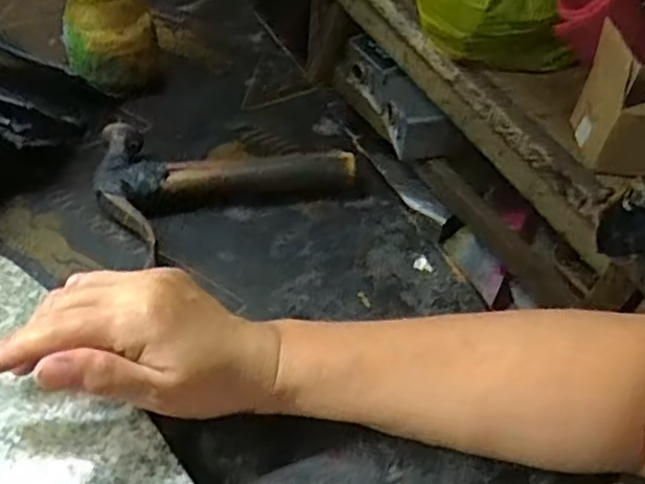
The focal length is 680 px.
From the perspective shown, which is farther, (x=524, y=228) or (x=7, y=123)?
(x=524, y=228)

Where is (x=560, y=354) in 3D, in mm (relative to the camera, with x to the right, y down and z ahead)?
(122, 58, 343)

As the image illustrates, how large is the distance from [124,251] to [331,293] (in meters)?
0.145

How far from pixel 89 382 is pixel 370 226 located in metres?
0.244

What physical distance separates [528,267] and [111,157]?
89.8 centimetres

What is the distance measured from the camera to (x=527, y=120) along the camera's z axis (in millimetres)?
1045

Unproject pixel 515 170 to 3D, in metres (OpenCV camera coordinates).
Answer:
(0.298, -0.108, 1.052)

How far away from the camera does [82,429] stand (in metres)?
0.345

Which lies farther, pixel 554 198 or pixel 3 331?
pixel 554 198

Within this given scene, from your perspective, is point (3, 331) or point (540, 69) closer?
point (3, 331)

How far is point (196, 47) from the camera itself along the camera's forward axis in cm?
64.0

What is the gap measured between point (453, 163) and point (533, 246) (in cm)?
21.3

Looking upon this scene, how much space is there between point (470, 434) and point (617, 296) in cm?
46.7

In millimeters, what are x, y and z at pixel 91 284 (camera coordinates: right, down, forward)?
(-118, 22, 344)

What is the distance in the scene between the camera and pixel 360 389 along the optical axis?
346mm

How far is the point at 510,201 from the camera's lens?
1276 millimetres

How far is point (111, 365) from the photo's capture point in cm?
30.7

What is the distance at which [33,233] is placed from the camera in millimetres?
459

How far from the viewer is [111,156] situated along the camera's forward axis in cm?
48.7

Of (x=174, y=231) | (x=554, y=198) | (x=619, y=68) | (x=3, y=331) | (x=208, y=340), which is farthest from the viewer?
(x=554, y=198)

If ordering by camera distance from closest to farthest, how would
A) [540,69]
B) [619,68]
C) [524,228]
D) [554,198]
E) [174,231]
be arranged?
[174,231] → [619,68] → [554,198] → [540,69] → [524,228]

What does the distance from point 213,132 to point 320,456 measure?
11.49 inches

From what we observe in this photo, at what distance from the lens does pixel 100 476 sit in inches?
12.92
